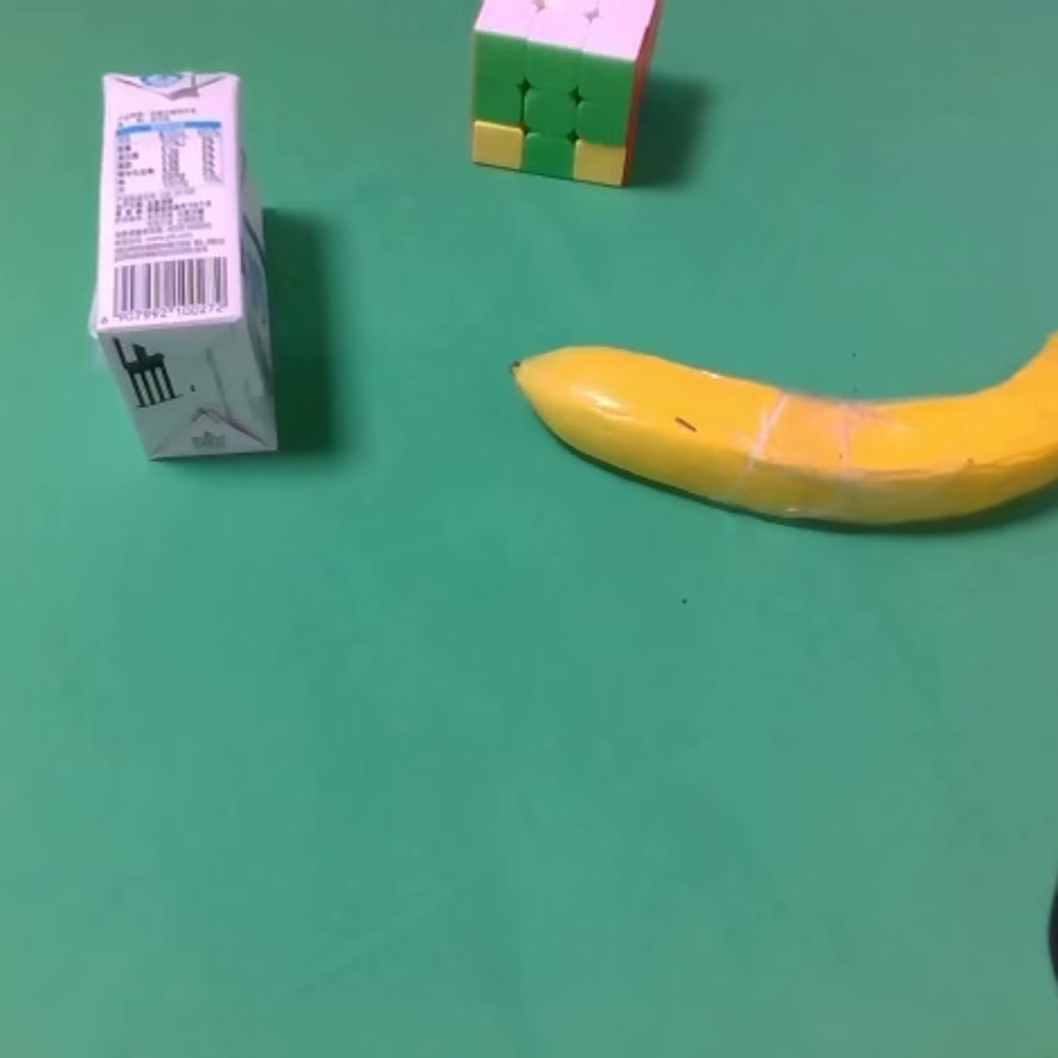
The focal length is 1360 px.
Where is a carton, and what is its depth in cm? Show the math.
Position in the image: (181, 293)
Endpoints: (164, 76), (188, 456)
Size in pixels = √((188 - 164)² + (456 - 76)²) = 381 px
Actual size ≈ 11.6 cm
Distance = focal length × actual size / size in pixels = 1360 × 11.6 / 381 = 41.4 cm
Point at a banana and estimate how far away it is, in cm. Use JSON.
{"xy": [770, 451], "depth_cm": 39.4}
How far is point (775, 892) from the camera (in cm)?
35.3
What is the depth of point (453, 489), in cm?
41.8
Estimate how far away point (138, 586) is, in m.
0.40
